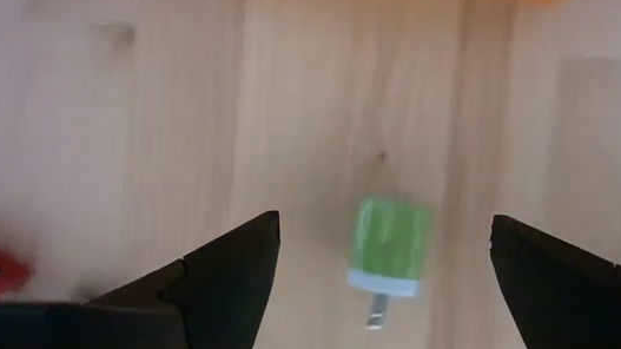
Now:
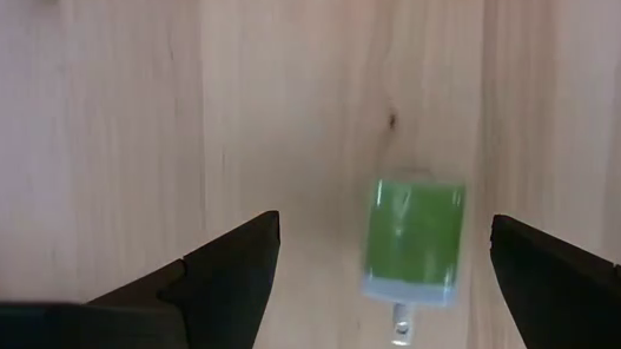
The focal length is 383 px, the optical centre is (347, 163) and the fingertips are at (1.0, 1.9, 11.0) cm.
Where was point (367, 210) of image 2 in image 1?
[359, 221]
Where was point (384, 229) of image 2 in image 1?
[372, 235]
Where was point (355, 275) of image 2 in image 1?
[343, 272]
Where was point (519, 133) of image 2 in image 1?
[476, 173]
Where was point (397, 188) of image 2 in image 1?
[383, 206]
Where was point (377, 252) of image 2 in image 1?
[366, 253]
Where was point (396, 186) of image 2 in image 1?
[382, 205]
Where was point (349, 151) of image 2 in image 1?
[345, 177]
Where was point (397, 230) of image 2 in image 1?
[382, 237]
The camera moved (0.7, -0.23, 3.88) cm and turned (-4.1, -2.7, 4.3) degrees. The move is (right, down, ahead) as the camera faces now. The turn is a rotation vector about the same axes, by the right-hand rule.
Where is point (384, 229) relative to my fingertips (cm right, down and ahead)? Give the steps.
In image 1: (372, 235)
Lens distortion: small
Without the rotation = (372, 235) rotated by (4.1, 2.7, -4.3) degrees = (394, 205)
Parallax in y = 205 - 229 = -24 px
Pixels from centre = 205 - 163 = 42 px
Depth = (focal length * move down - pixels from centre * move ahead) / parallax = (383 * (-0.23) - 42 * 3.88) / (-24) = (-88.09 - 162.96) / (-24) = -251.05 / (-24) = 10.5 cm
Right of the camera = (x - centre x) * depth / focal length = (384 - 347) * 10.5 / 383 = 1.0 cm
Down from the camera = (y - centre y) * depth / focal length = (229 - 163) * 10.5 / 383 = 1.8 cm
Offset = (right, down, depth) - fingertips = (1.0, 1.8, 10.5) - (1.0, 1.9, 11.0) = (0.0, -0.1, -0.5) cm
Is that point where the fingertips would close? yes
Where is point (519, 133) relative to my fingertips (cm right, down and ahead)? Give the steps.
In image 1: (476, 173)
Lens distortion: small
Without the rotation = (476, 173) rotated by (4.1, 2.7, -4.3) degrees = (496, 135)
Parallax in x = 496 - 519 = -23 px
Pixels from centre = 496 - 347 = 149 px
Depth = (focal length * move right - pixels from centre * move ahead) / parallax = (383 * 0.7 - 149 * 3.88) / (-23) = (268.1 - 578.12) / (-23) = -310.02 / (-23) = 13.5 cm
Right of the camera = (x - centre x) * depth / focal length = (519 - 347) * 13.5 / 383 = 6.1 cm
Down from the camera = (y - centre y) * depth / focal length = (133 - 163) * 13.5 / 383 = -1.1 cm
Offset = (right, down, depth) - fingertips = (6.1, -1.1, 13.5) - (1.0, 1.9, 11.0) = (5.1, -3.0, 2.5) cm
Is that point where the fingertips would close? no
